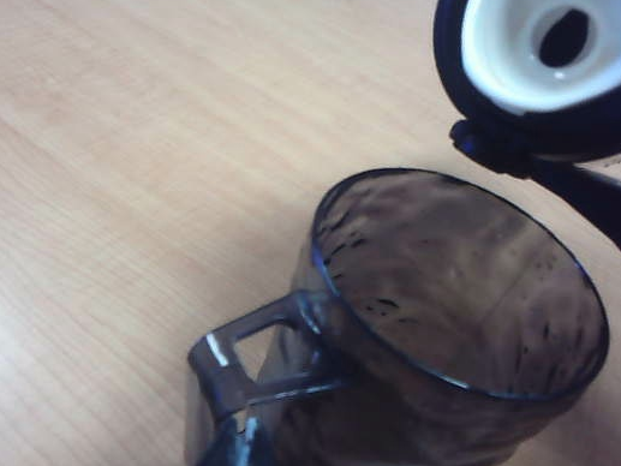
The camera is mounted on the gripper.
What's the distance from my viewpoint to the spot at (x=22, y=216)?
Roughly 9.1 in.

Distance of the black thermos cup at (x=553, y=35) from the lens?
Estimated at 4.9 in.

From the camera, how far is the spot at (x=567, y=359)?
It's 5.5 in away.

